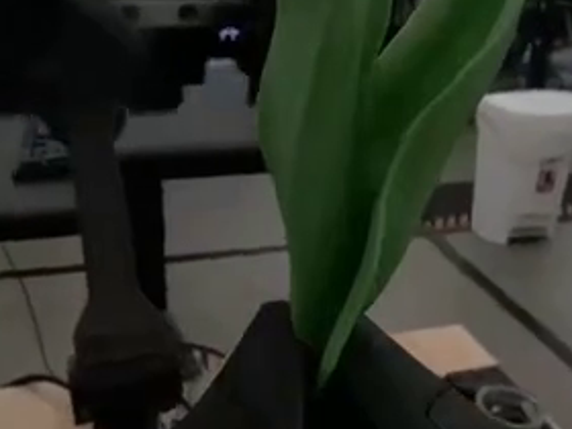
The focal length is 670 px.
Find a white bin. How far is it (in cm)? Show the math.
Position in the image: (532, 121)
Opposite edges: (476, 164), (568, 168)
Span in pixels = √((568 − 476)² + (168 − 164)²) = 92 px
Actual span ≈ 36.5 cm
Depth = focal length × actual span ÷ span in pixels = 670 × 36.5 ÷ 92 = 265.8 cm
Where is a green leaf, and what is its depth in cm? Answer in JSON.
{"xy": [368, 111], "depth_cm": 9.4}
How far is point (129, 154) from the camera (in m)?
0.966
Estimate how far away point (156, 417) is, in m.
0.531
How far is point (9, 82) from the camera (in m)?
0.189
